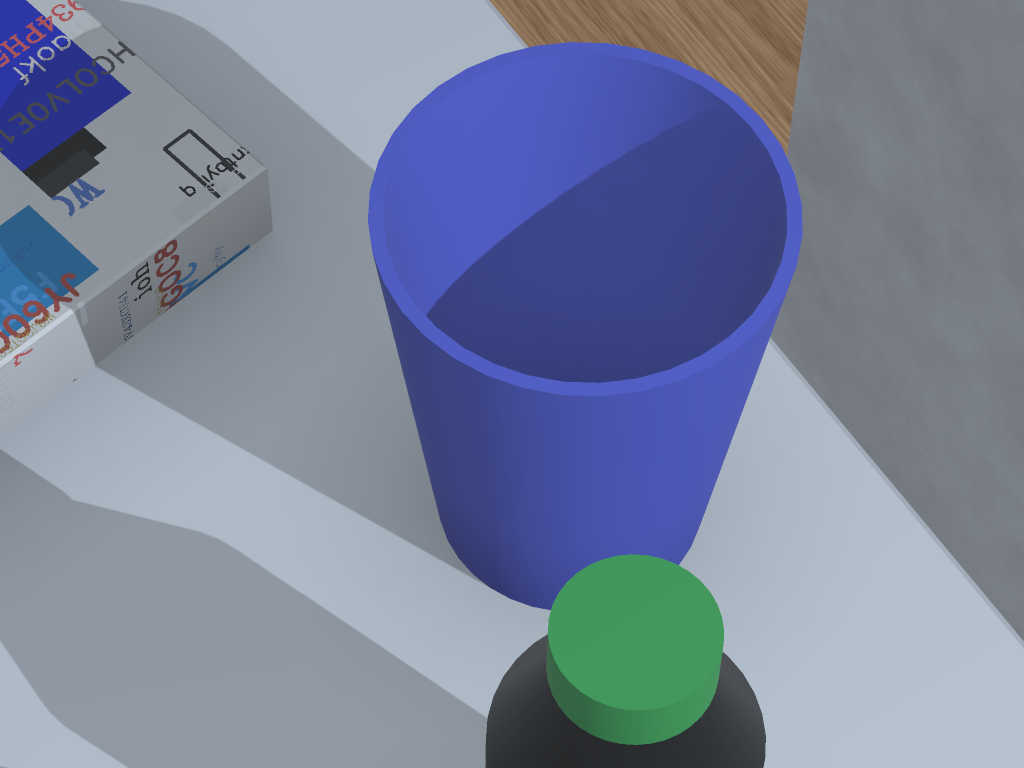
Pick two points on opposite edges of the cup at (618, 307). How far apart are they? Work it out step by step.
Actual span ≈ 8.1 cm
Edge pixels: (401, 363), (796, 263)
Span in pixels = sqrt((796 - 401)^2 + (363 - 263)^2) = 407 px
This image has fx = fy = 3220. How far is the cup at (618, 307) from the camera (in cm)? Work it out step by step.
Distance from the camera = focal length * actual span / span in pixels = 3220 * 8.1 / 407 = 64.1 cm
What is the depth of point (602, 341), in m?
0.713
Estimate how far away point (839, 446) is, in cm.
72.2
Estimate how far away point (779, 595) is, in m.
0.702
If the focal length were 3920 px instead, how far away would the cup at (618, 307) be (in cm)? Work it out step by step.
Distance from the camera = focal length * actual span / span in pixels = 3920 * 8.1 / 407 = 78.0 cm
